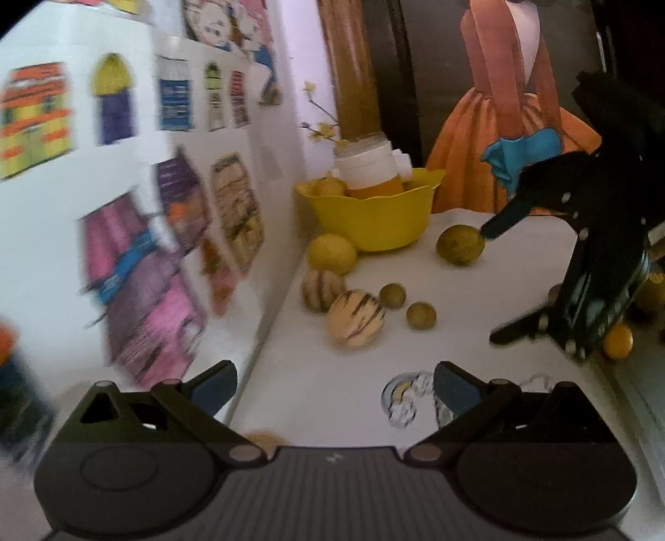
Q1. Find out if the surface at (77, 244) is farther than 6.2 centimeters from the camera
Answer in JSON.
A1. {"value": true}

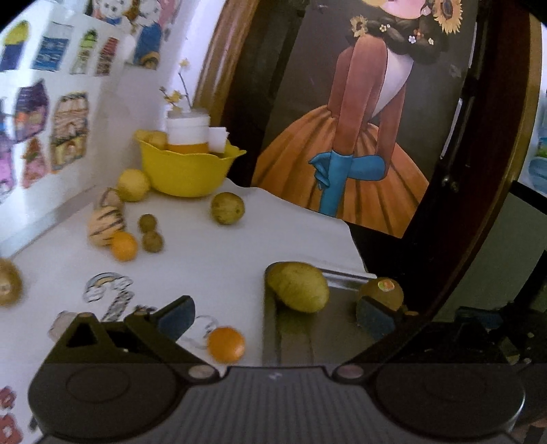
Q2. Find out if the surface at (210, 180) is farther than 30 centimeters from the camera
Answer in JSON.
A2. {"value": true}

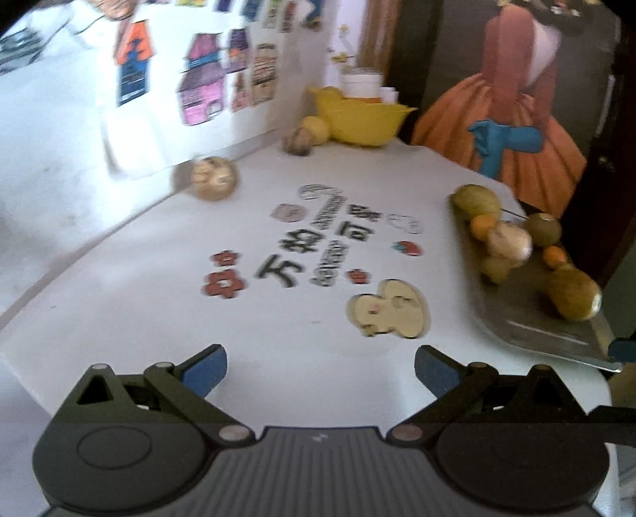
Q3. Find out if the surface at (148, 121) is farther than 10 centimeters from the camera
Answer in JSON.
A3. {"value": true}

